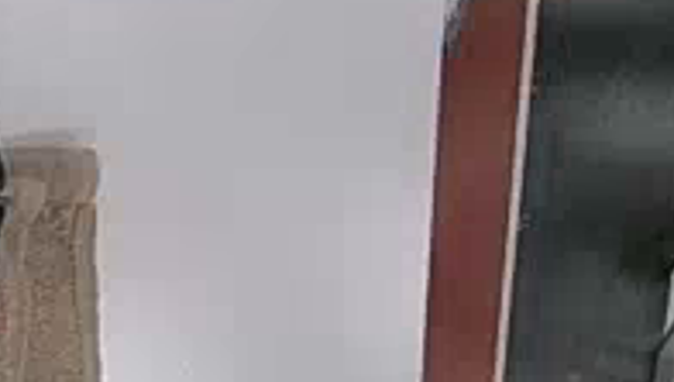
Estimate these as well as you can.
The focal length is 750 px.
Checking: how far is the spot at (390, 252) from my camera right now? Give it in meters.

About 0.417 metres

Checking: how far is the spot at (410, 46) from my camera right now? Give it in meters.

About 0.400 metres

Checking: how far is the spot at (448, 163) from my camera right now? Give it in meters.

About 2.534 metres

Checking: how far is the spot at (452, 101) from my camera right now? Give it in meters.

About 2.479 metres

Checking: how far is the spot at (276, 308) from my camera right now? Give it in meters.

About 0.341 metres

Checking: how far is the spot at (218, 204) from my camera right now? Give it in meters.

About 0.297 metres

Give me the direct distance from the spot at (410, 46) to the spot at (276, 308). Give it in meters.

About 0.157 metres

Measure the spot at (390, 252) to the spot at (218, 204), straight line. Give it in meters.

About 0.145 metres

